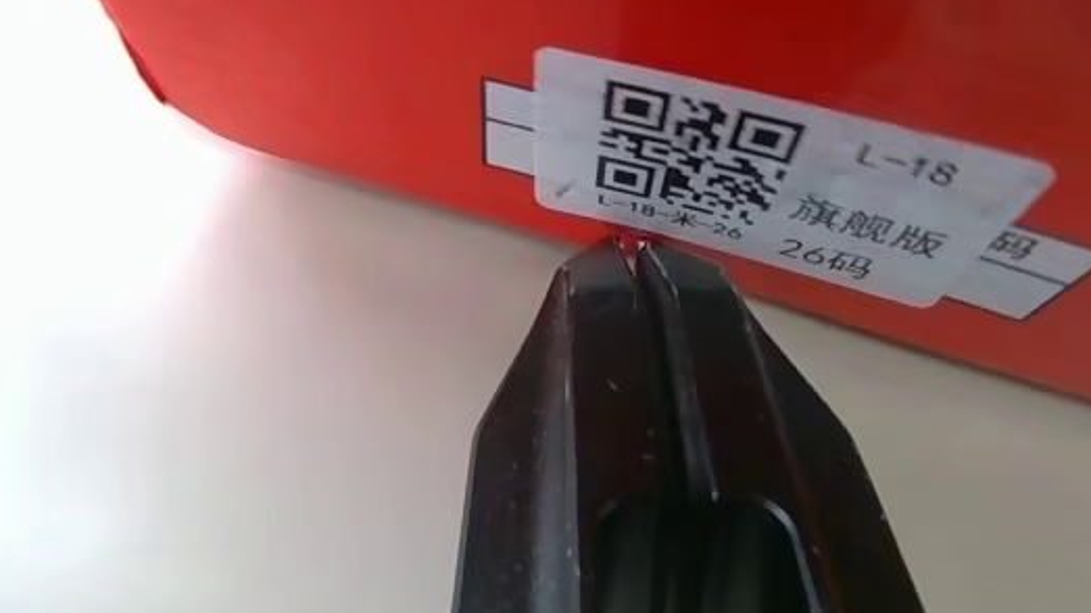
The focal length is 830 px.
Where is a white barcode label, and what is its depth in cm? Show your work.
Location: (793, 174)
Endpoints: (535, 125), (995, 237)
Span in pixels = √((995 - 535)² + (237 - 125)²) = 473 px
Physical span ≈ 4.8 cm
Distance from the camera = focal length × physical span / span in pixels = 830 × 4.8 / 473 = 8.4 cm
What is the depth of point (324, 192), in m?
0.124
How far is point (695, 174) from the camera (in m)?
0.087
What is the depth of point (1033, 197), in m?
0.075
